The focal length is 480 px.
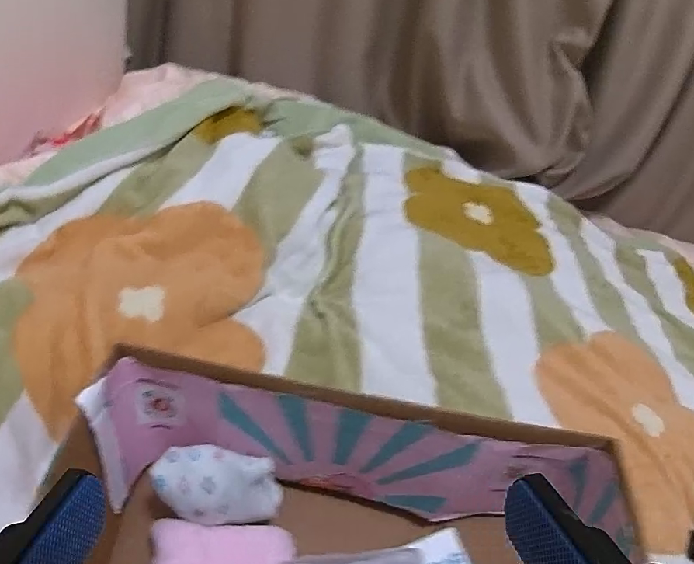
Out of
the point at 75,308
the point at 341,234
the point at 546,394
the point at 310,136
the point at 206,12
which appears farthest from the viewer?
the point at 206,12

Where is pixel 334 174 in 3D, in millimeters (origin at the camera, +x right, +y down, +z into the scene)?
(-15, -149, 653)

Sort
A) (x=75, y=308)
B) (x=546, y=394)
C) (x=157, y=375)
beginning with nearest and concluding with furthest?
(x=157, y=375), (x=75, y=308), (x=546, y=394)

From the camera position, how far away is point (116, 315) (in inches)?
13.61

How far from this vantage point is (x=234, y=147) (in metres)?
0.54

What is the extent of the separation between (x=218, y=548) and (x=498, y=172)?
2.892 feet

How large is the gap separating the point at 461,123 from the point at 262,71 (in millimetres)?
424

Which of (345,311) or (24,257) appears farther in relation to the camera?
(345,311)

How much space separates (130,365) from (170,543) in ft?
0.33

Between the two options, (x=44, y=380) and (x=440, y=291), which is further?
(x=440, y=291)

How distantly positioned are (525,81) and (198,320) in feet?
2.53

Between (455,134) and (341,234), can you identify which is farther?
(455,134)

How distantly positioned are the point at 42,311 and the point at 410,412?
0.27 m

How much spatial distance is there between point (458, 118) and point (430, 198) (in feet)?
0.93

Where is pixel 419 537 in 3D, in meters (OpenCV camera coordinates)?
(0.052, 0.169, 0.284)

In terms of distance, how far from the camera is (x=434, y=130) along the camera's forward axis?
0.98 metres

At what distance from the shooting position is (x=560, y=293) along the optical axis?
2.015 ft

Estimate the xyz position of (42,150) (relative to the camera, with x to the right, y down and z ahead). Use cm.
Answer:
(-47.2, -22.4, 62.6)

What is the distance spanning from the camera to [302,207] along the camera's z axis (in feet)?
1.72

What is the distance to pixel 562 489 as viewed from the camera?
0.28 metres

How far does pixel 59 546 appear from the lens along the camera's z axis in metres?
0.07

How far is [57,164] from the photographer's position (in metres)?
0.42

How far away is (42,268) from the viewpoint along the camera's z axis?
35.1 centimetres
